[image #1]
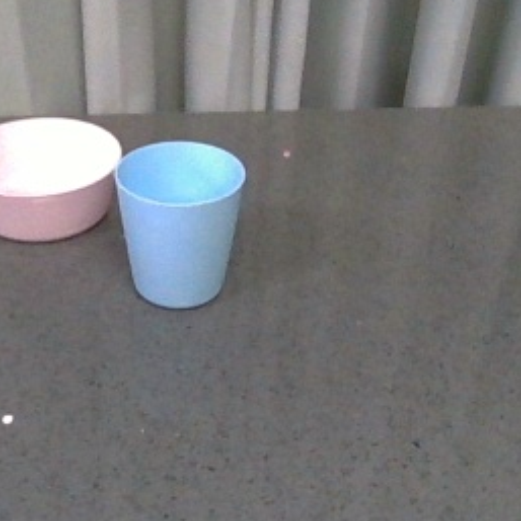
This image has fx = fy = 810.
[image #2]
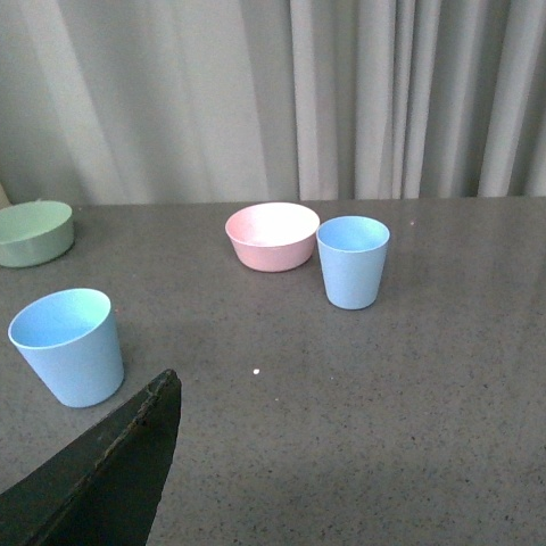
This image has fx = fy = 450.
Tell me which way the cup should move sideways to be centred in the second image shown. right
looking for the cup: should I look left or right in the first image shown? left
